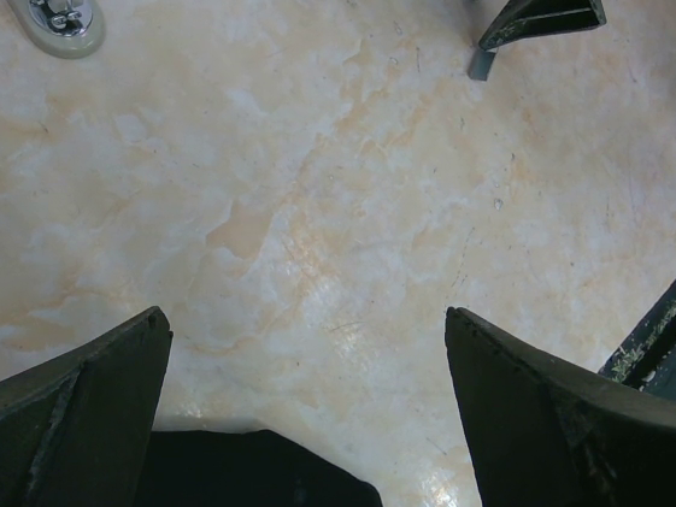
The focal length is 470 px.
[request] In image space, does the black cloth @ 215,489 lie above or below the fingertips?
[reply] Below.
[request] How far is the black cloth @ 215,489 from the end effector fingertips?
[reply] About 0.130 m.
